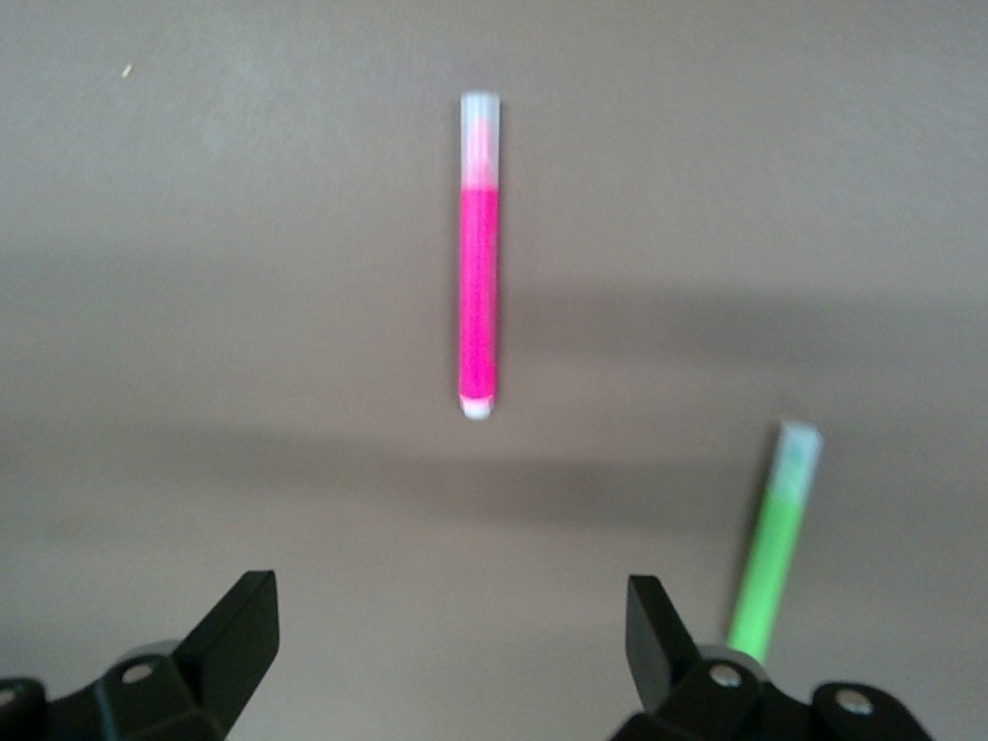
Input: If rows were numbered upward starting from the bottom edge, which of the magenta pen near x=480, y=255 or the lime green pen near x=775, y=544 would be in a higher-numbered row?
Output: the magenta pen
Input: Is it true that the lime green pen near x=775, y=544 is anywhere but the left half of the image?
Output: yes
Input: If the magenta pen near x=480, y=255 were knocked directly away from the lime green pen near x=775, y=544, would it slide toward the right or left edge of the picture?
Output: left
